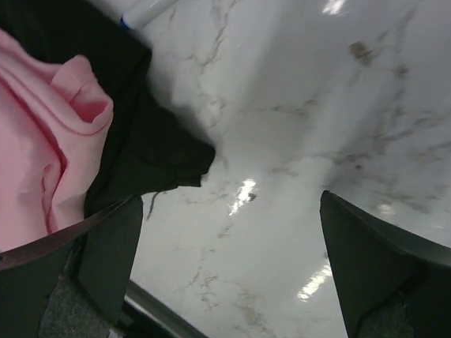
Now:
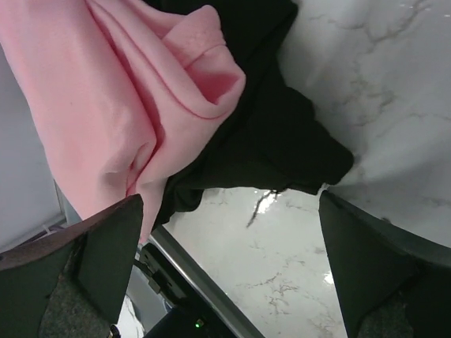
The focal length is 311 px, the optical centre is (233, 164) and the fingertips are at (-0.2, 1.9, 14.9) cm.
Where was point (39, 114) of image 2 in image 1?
out of view
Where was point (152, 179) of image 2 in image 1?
[65, 198]
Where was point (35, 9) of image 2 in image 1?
out of view
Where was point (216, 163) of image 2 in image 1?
[116, 176]
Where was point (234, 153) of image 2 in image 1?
[126, 163]
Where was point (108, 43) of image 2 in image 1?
[9, 92]
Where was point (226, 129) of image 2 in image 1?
[115, 147]
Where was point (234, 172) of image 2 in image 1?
[131, 180]
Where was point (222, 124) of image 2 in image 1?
[106, 140]
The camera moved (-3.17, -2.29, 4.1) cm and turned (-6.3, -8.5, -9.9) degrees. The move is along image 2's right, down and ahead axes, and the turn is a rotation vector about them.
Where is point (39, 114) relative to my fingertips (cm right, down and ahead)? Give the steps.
In image 1: out of view, so can't triangulate
Depth ≈ 18.8 cm
Right of the camera ≈ -11.9 cm
Down from the camera ≈ -3.1 cm
Offset = (right, down, depth) - fingertips = (-11.9, -3.1, 18.8) - (-0.2, 1.9, 14.9) = (-11.7, -5.0, 3.9) cm
Would closing now pinch that exact spot? no
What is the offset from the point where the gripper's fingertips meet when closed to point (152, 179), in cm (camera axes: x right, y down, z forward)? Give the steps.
In image 1: (65, 198)
Lens distortion: small
Without the rotation = (65, 198) rotated by (6.3, 8.5, 9.9) degrees = (120, 139)
Shift in y = 139 - 179 = -40 px
Pixels from centre = 139 - 164 = -25 px
Depth = (focal length · move down - pixels from centre · move ahead) / shift = (311 · (-2.29) - (-25) · 4.1) / (-40) = (-712.19 - (-102.5)) / (-40) = -609.69 / (-40) = 15.2 cm
Right of the camera = (x - centre x) · depth / focal length = (152 - 233) · 15.2 / 311 = -4.0 cm
Down from the camera = (y - centre y) · depth / focal length = (179 - 164) · 15.2 / 311 = 0.7 cm
Offset = (right, down, depth) - fingertips = (-4.0, 0.7, 15.2) - (-0.2, 1.9, 14.9) = (-3.8, -1.2, 0.3) cm
Would closing now pinch that exact spot? maybe
